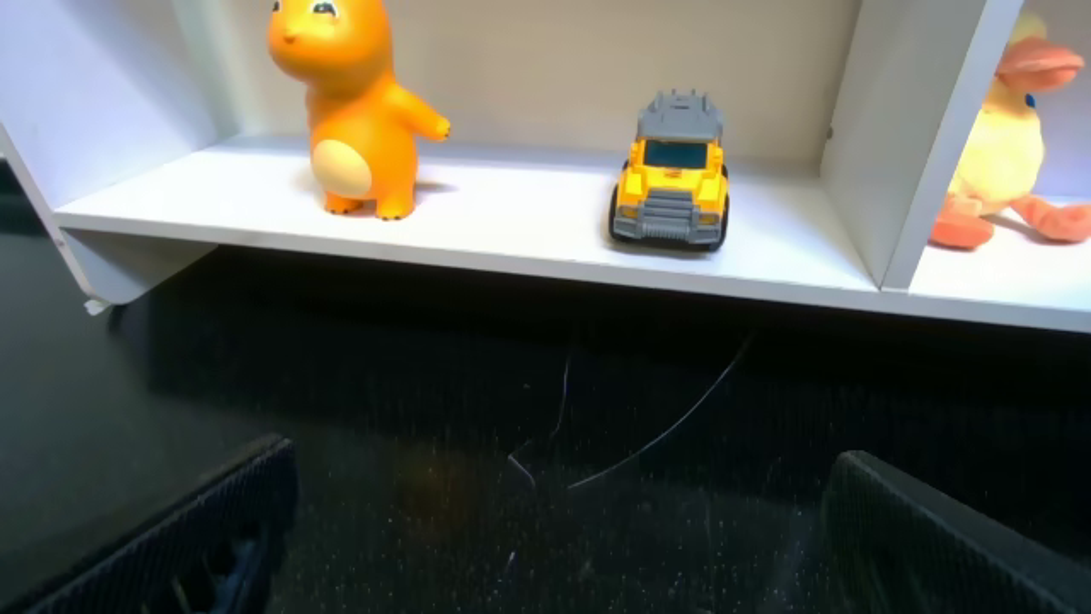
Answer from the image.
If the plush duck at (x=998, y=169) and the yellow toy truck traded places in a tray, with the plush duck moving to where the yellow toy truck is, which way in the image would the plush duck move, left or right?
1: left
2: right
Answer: 1: left
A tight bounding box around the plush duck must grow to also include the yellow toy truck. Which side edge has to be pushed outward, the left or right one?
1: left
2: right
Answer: 1: left
